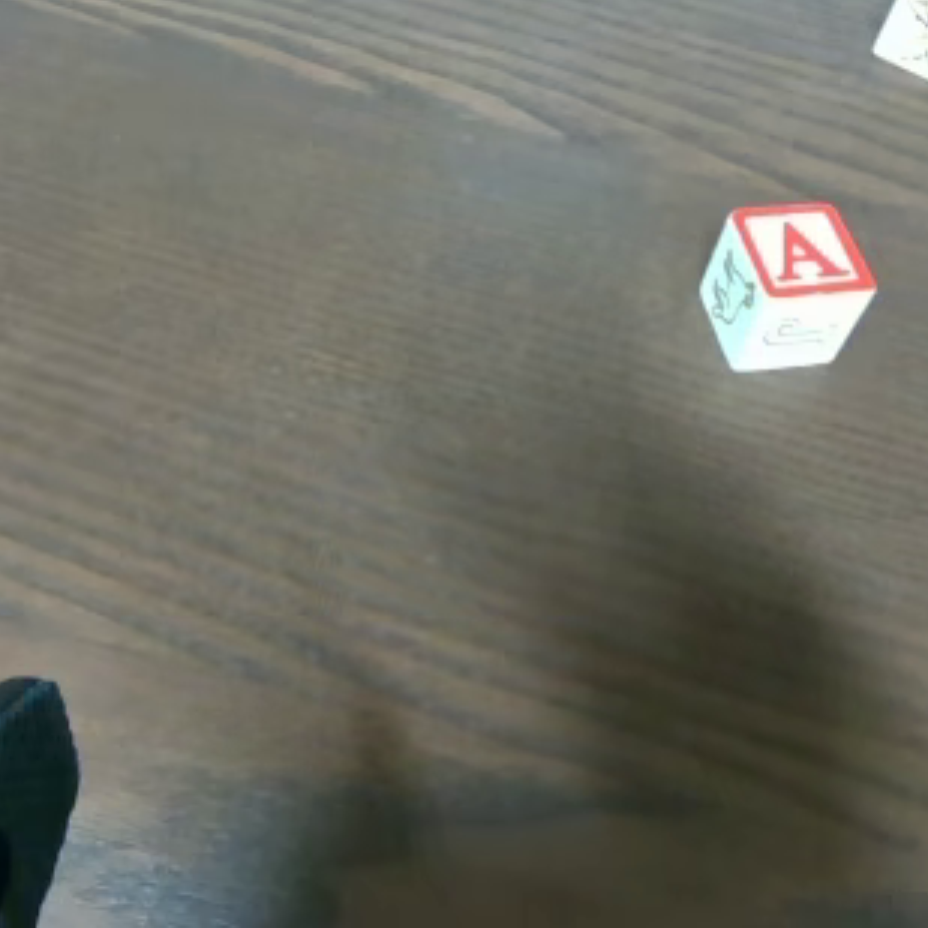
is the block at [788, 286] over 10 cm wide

no

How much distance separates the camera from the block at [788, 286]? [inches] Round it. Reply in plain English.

The block at [788, 286] is at a depth of 9 in.

